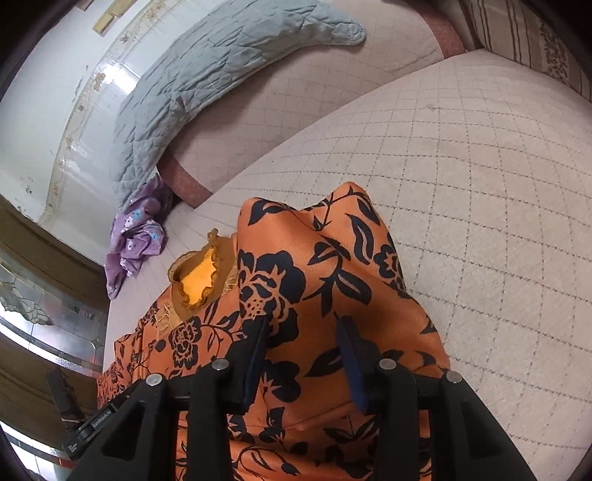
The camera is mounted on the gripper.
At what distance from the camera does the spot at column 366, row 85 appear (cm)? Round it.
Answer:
~31 centimetres.
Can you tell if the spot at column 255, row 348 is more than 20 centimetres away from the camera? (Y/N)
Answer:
N.
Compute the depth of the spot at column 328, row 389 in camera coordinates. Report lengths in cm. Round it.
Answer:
~10 centimetres.
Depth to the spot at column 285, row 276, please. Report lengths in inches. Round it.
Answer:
~5 inches.
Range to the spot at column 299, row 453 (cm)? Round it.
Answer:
~12 centimetres.
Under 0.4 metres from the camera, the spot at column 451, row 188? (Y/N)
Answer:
Y.
